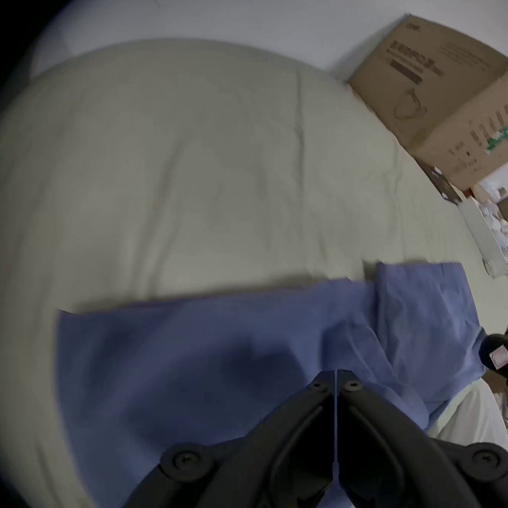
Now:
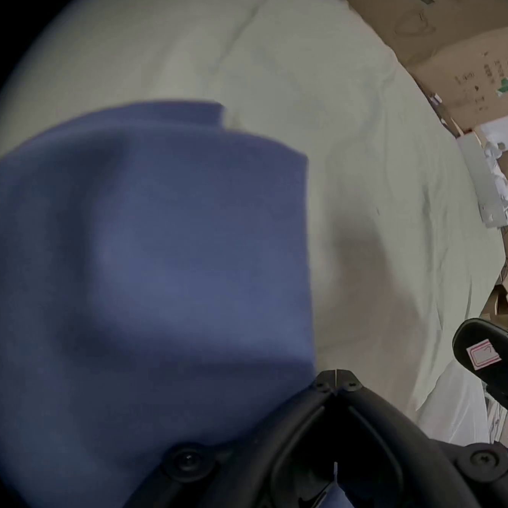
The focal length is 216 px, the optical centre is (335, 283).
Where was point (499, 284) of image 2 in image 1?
out of view
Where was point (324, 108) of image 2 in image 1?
[364, 225]
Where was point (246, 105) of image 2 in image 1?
[326, 233]
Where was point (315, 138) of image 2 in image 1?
[364, 251]
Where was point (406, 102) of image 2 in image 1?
[413, 192]
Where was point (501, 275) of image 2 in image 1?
out of view
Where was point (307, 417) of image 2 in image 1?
on the gripper
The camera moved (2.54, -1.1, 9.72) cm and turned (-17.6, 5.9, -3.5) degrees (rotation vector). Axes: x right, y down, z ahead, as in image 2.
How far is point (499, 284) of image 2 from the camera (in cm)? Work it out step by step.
In image 1: out of view, so can't triangulate
Depth ~ 95.3 cm
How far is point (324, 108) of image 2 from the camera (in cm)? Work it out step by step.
In image 1: (364, 225)
Lens distortion: too large to triangulate
Depth ~ 13.0 cm
